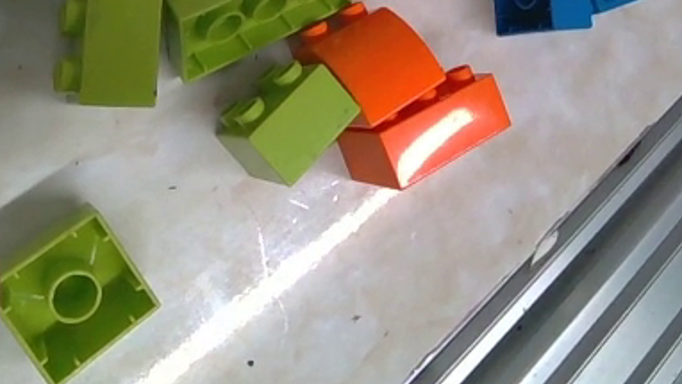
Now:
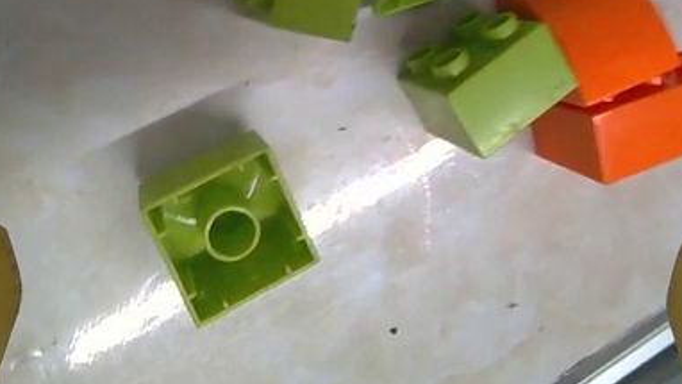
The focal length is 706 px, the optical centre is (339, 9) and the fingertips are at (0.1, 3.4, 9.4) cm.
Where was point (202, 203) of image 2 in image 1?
[47, 277]
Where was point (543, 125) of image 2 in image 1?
[350, 153]
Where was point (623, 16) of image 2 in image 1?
[393, 47]
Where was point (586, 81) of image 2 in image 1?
[367, 106]
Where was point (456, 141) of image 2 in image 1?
[272, 179]
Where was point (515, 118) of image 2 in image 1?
[312, 148]
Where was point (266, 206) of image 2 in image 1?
[110, 269]
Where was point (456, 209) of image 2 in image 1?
[289, 242]
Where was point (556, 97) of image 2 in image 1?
[343, 123]
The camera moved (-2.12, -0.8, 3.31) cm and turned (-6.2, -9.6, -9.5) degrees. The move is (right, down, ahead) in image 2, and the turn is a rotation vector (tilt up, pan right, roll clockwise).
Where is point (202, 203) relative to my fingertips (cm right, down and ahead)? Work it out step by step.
Match in image 1: (47, 277)
Lens distortion: small
Without the rotation = (47, 277) rotated by (6.2, 9.6, 9.5) degrees = (154, 143)
Disparity in y = 143 - 203 = -60 px
Pixels from centre = 143 - 9 = 134 px
Depth = (focal length * move down - pixels from centre * move ahead) / disparity = (706 * (-0.8) - 134 * 3.31) / (-60) = (-564.8 - 443.54) / (-60) = -1008.34 / (-60) = 16.8 cm
Right of the camera = (x - centre x) * depth / focal length = (202 - 339) * 16.8 / 706 = -3.3 cm
Down from the camera = (y - centre y) * depth / focal length = (203 - 9) * 16.8 / 706 = 4.6 cm
Offset = (right, down, depth) - fingertips = (-3.3, 4.6, 16.8) - (0.1, 3.4, 9.4) = (-3.4, 1.2, 7.4) cm
Is that point where the fingertips would close? no
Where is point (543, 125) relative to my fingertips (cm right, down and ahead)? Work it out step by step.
Match in image 1: (350, 153)
Lens distortion: small
Without the rotation = (350, 153) rotated by (6.2, 9.6, 9.5) degrees = (450, 86)
Disparity in x = 450 - 543 = -93 px
Pixels from centre = 450 - 339 = 111 px
Depth = (focal length * move right - pixels from centre * move ahead) / disparity = (706 * (-2.12) - 111 * 3.31) / (-93) = (-1496.72 - 367.41) / (-93) = -1864.13 / (-93) = 20.0 cm
Right of the camera = (x - centre x) * depth / focal length = (543 - 339) * 20.0 / 706 = 5.8 cm
Down from the camera = (y - centre y) * depth / focal length = (125 - 9) * 20.0 / 706 = 3.3 cm
Offset = (right, down, depth) - fingertips = (5.8, 3.3, 20.0) - (0.1, 3.4, 9.4) = (5.7, -0.1, 10.6) cm
Is that point where the fingertips would close? no
